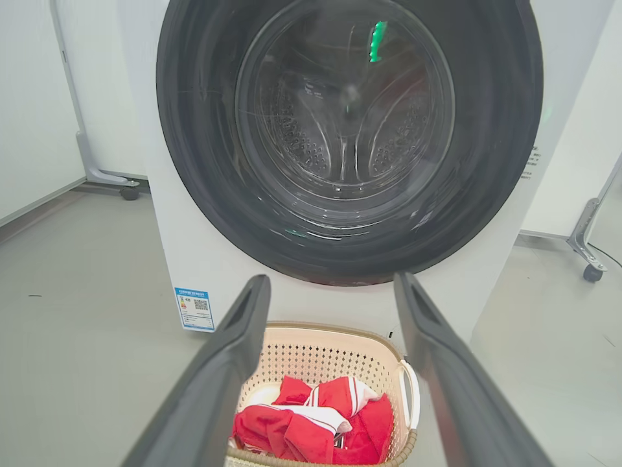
Depth reading at pixel (285, 334) (millimeters)? Leave out the unit. 524
Of the two, pixel (556, 134) and pixel (17, 309), which one is farther back? pixel (17, 309)
What's the extra depth of pixel (589, 200) beyond pixel (394, 220) (millimeters)? Leave out the unit. 498
